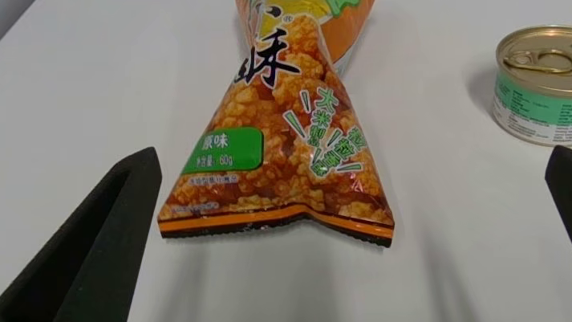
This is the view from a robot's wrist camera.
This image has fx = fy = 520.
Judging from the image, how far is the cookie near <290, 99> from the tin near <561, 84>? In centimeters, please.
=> They're about 13.7 cm apart.
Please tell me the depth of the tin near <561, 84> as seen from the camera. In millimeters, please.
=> Estimated at 243 mm.
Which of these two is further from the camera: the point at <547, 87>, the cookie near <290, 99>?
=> The point at <547, 87>, I'd say.
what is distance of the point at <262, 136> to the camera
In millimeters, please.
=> The point at <262, 136> sits about 210 mm away.
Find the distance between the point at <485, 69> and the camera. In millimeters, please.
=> It's roughly 321 mm from the lens.
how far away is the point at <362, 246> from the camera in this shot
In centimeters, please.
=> That's 22.8 cm.
